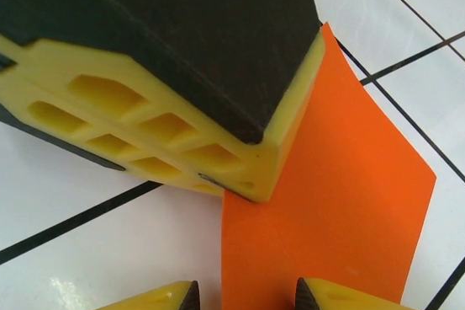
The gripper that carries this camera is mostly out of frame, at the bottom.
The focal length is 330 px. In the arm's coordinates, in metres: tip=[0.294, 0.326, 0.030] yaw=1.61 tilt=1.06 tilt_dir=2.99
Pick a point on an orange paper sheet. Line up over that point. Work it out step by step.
Orange paper sheet: at (341, 218)
Going straight down, the gripper lands at: (244, 301)
Gap right in the image ≈ 0.040 m
Gap up in the image ≈ 0.032 m
Image right, in the arm's axes = (cos(yaw), sin(yaw)) = (cos(1.61), sin(1.61)) = (-0.039, 0.999)
Image up, in the arm's axes = (-sin(yaw), cos(yaw)) = (-0.999, -0.039)
Move = gap right * image right + gap up * image up = 0.040 * (-0.039, 0.999) + 0.032 * (-0.999, -0.039) = (-0.034, 0.039) m
New position = tip + move = (0.294, 0.326) + (-0.034, 0.039) = (0.260, 0.365) m
Distance to move = sqrt((-0.034)^2 + 0.039^2) = 0.052 m
Already lined up (within 0.02 m)? 0.052 >= 0.02, so no
